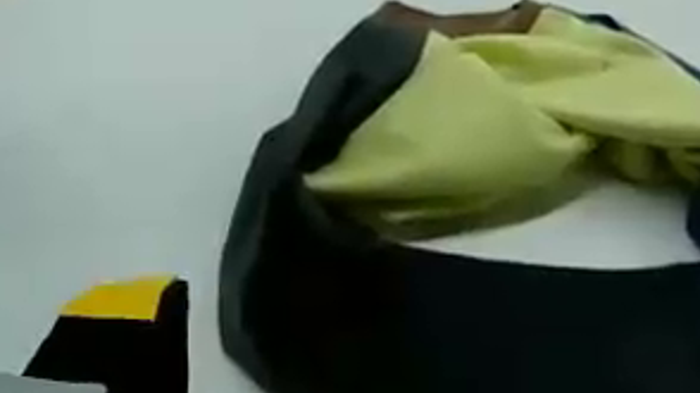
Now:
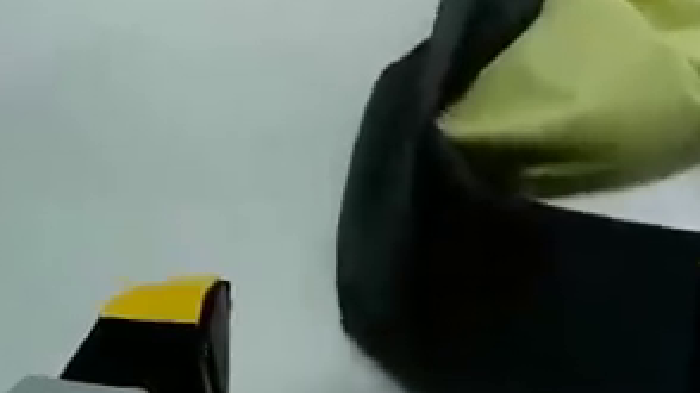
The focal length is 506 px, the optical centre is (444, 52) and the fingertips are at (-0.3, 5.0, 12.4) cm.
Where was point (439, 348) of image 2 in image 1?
[305, 374]
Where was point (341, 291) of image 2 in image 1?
[221, 327]
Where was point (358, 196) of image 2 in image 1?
[233, 240]
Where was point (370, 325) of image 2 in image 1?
[244, 356]
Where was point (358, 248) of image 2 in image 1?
[231, 291]
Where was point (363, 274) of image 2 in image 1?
[232, 313]
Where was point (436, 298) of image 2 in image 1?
[296, 325]
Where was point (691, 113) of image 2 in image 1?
[546, 157]
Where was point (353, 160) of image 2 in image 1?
[235, 213]
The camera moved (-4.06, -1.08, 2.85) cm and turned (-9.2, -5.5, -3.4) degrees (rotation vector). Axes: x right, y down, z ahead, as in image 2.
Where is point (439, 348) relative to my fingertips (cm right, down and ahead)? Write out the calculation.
Match in image 1: (305, 374)
Lens distortion: too large to triangulate
Depth by eye ~ 14.9 cm
Right of the camera ~ -0.2 cm
Down from the camera ~ 10.0 cm
Offset = (right, down, depth) - fingertips = (-0.2, 10.0, 14.9) - (-0.3, 5.0, 12.4) = (0.1, 5.0, 2.5) cm
Between the fingers? no
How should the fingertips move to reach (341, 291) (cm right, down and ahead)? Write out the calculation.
Match in image 1: (221, 327)
Lens distortion: too large to triangulate
Depth by eye ~ 16.0 cm
Right of the camera ~ -3.6 cm
Down from the camera ~ 8.4 cm
Offset = (right, down, depth) - fingertips = (-3.6, 8.4, 16.0) - (-0.3, 5.0, 12.4) = (-3.3, 3.4, 3.6) cm
Between the fingers? no
